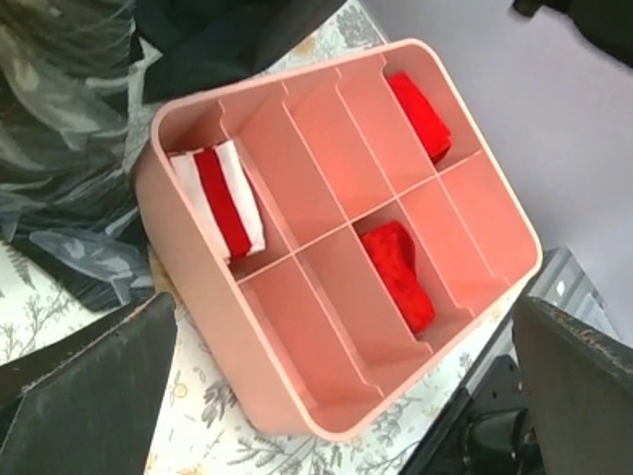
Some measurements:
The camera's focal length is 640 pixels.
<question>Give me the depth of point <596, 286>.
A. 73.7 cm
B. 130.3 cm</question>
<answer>A</answer>
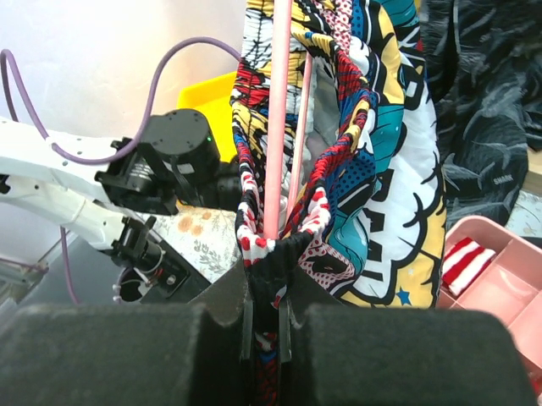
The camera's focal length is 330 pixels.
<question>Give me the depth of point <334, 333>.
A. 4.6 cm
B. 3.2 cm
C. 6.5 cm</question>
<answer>B</answer>
